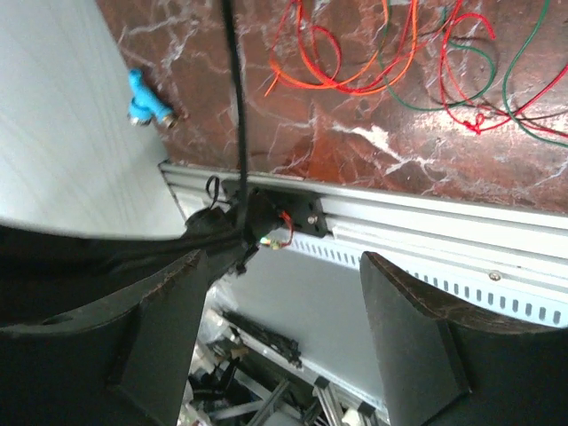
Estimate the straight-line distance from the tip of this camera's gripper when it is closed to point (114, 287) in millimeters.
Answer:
73

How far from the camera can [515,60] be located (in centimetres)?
23.5

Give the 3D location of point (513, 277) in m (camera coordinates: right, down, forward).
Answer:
(0.213, 0.058, 0.323)

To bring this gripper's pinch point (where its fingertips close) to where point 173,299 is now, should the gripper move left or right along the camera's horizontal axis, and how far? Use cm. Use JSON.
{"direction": "left", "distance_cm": 2.7}

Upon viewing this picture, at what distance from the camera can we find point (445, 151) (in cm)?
30.3

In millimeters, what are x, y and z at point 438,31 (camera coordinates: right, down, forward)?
(112, -136, 254)

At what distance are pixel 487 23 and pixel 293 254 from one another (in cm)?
39.9

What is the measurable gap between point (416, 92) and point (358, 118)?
0.06 m

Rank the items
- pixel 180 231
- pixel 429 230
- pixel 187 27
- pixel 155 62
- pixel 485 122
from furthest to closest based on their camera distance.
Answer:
pixel 180 231 → pixel 155 62 → pixel 187 27 → pixel 429 230 → pixel 485 122

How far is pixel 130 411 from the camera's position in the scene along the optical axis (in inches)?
2.95

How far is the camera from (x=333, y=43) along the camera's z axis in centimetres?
31.5

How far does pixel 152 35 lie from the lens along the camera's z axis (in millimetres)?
490

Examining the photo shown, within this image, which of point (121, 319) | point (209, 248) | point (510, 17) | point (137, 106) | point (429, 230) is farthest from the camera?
point (137, 106)

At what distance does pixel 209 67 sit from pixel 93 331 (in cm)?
44.5

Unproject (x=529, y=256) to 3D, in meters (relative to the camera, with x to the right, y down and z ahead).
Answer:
(0.216, 0.036, 0.306)

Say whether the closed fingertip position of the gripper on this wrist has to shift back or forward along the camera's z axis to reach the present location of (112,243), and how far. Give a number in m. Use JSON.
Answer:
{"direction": "forward", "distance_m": 0.020}

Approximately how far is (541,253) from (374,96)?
7.86 inches

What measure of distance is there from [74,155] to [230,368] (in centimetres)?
379.1

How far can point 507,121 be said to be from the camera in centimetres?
25.7

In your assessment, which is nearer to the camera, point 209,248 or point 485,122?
point 209,248

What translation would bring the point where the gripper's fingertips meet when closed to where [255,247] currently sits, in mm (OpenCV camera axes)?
(-37, 25, 327)

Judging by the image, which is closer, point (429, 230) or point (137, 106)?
point (429, 230)

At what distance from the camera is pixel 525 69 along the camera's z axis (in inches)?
9.20

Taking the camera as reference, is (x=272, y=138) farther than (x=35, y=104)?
No

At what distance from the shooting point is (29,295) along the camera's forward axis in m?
0.13

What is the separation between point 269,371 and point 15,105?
3.69 meters

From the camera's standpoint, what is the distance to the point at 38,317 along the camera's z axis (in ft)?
0.42
